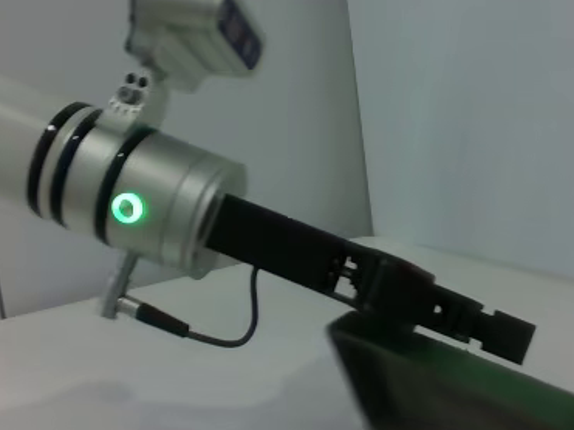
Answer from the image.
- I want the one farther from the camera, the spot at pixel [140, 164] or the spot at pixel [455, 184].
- The spot at pixel [455, 184].
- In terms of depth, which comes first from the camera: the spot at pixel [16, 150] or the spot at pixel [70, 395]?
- The spot at pixel [16, 150].
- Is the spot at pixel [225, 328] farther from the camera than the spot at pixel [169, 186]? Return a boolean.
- True
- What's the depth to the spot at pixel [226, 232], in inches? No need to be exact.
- ~16 in.
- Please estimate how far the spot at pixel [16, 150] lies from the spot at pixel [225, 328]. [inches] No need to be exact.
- ~14 in.
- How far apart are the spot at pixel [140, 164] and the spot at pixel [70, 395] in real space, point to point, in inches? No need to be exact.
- ~12 in.
